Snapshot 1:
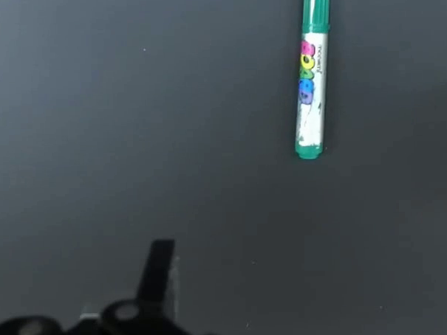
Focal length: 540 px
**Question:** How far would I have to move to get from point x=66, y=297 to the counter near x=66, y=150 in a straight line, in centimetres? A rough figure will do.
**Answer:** 13

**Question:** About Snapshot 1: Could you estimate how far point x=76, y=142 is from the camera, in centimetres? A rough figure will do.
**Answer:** 41

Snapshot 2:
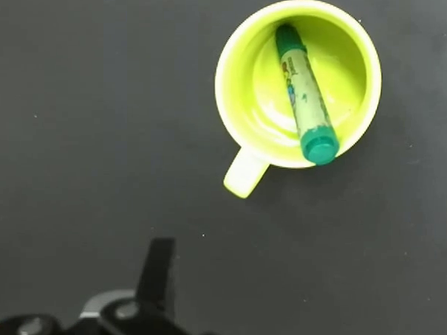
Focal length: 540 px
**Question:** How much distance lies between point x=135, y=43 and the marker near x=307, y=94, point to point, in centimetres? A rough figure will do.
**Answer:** 16

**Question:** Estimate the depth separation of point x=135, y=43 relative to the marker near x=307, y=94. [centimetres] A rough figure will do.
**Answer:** 10

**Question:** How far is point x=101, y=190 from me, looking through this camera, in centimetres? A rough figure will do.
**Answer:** 43

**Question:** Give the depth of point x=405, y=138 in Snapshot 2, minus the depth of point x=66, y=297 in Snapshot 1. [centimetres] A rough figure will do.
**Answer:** -9

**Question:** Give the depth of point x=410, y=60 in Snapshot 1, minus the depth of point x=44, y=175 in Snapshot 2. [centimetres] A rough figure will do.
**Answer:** -6

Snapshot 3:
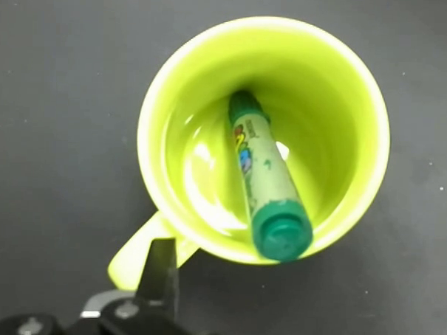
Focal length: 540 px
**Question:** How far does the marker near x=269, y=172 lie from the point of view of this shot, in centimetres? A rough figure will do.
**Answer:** 19

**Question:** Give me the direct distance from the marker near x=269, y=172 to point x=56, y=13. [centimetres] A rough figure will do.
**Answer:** 17

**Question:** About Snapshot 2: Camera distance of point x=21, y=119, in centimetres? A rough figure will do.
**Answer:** 43

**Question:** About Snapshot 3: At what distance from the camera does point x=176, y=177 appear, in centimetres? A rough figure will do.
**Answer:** 24

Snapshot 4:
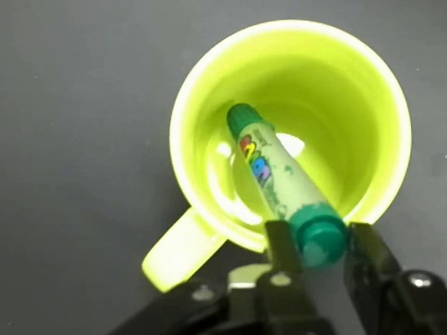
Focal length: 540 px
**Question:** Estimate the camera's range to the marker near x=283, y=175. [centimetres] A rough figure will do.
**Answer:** 20

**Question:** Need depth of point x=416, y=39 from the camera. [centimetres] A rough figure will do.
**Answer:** 29

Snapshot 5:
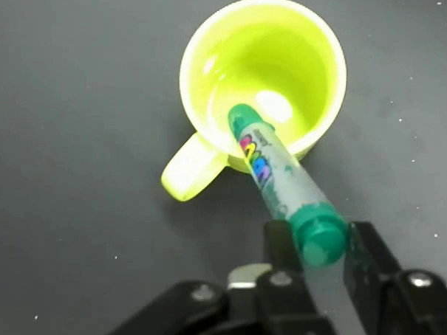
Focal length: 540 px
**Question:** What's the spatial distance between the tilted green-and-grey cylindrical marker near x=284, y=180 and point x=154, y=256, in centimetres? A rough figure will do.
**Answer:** 20

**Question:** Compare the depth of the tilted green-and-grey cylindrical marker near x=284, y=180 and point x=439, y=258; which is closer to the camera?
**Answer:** tilted green-and-grey cylindrical marker near x=284, y=180

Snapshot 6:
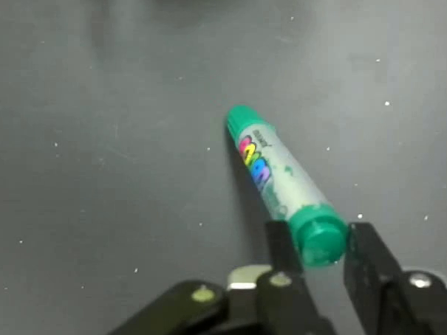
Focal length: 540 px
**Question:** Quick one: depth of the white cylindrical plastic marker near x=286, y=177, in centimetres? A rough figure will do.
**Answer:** 20

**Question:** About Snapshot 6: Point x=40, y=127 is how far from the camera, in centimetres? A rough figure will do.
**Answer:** 29

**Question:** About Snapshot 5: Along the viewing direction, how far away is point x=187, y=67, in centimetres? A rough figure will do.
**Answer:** 29

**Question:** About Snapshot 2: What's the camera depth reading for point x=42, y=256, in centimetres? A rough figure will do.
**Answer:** 45

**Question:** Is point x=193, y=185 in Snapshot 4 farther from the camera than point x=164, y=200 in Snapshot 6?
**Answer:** No.

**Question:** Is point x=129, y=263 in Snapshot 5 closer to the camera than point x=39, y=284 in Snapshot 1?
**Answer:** Yes.

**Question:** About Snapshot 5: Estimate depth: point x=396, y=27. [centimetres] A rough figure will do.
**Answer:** 38

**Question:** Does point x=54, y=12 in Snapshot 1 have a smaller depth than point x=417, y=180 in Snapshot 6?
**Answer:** No.

